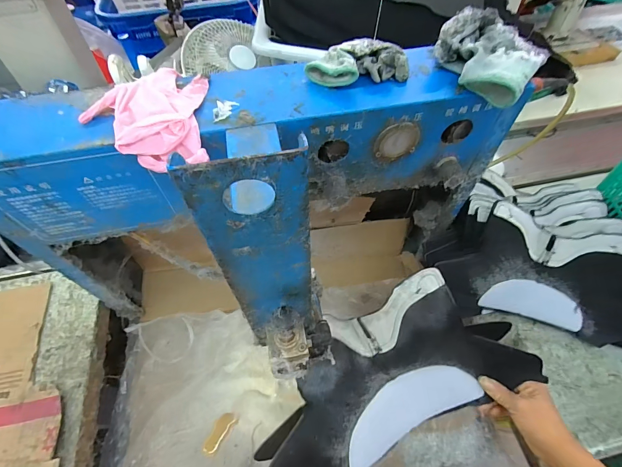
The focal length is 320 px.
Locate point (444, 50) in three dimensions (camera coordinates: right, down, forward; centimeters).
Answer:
(15.3, -21.0, 37.1)

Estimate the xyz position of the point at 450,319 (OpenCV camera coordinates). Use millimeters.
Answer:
(191, 117, 446)

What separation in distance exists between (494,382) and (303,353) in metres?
0.302

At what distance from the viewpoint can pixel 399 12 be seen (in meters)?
0.524

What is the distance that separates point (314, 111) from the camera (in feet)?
1.192

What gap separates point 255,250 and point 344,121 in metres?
0.236

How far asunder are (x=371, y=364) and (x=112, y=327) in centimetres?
63.1

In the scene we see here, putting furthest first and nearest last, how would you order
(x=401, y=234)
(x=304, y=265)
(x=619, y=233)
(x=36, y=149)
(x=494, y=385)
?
(x=401, y=234) → (x=619, y=233) → (x=494, y=385) → (x=36, y=149) → (x=304, y=265)

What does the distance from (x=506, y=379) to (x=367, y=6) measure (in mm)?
595

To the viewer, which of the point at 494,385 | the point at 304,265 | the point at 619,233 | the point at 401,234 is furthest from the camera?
the point at 401,234

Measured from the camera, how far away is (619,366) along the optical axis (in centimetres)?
56.7

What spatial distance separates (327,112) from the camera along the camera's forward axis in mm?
361

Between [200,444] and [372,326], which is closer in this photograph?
[372,326]

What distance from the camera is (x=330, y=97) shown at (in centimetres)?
37.8

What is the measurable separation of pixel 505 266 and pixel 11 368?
2.838 feet

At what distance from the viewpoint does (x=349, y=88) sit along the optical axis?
15.20 inches

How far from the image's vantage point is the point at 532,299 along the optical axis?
0.592m

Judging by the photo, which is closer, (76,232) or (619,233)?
(76,232)

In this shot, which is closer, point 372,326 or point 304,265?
point 304,265

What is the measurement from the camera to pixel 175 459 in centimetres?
56.1

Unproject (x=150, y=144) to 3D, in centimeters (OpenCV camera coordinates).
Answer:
(-16.5, -9.2, 33.3)

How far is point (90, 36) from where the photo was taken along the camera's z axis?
89.0cm

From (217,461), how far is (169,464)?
0.276ft
